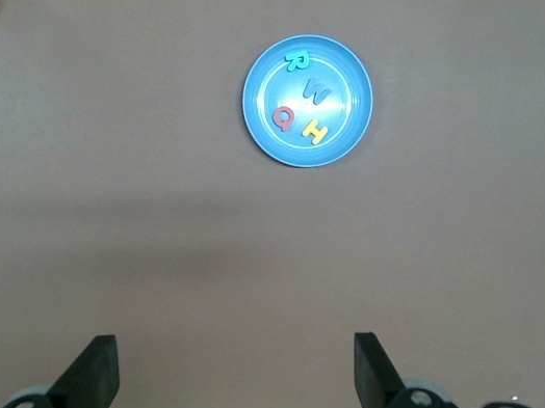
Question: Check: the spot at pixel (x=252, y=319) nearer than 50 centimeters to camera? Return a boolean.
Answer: false

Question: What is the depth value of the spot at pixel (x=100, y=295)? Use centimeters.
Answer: 66.2 centimeters

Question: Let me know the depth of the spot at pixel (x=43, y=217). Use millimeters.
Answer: 639 millimeters

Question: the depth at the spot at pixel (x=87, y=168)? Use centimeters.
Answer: 63.0 centimeters

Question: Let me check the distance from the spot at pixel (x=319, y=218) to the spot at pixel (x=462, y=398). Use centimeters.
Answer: 41.2 centimeters

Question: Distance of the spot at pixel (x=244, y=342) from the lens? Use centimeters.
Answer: 68.4 centimeters

